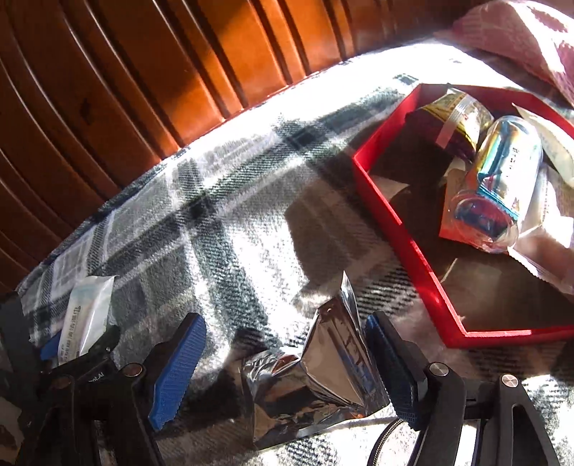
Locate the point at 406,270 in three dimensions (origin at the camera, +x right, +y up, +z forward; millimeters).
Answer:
(96, -21, 173)

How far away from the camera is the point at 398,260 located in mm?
182

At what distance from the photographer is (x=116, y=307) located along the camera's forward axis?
229mm

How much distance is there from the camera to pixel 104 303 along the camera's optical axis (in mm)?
232

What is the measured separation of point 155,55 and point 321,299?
367mm

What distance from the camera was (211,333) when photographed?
0.624 feet

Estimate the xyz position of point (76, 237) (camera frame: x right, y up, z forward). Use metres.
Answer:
(-0.376, 0.011, 0.319)

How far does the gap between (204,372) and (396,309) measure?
16.4 centimetres

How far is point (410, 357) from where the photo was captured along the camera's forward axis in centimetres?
7.1

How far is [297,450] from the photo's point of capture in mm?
130

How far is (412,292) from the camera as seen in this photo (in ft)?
0.546

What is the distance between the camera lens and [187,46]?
0.236m

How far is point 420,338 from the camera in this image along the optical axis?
14.7 cm

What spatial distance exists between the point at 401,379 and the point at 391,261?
0.129 meters

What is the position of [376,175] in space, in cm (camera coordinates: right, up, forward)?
(9.4, 6.9, 22.5)
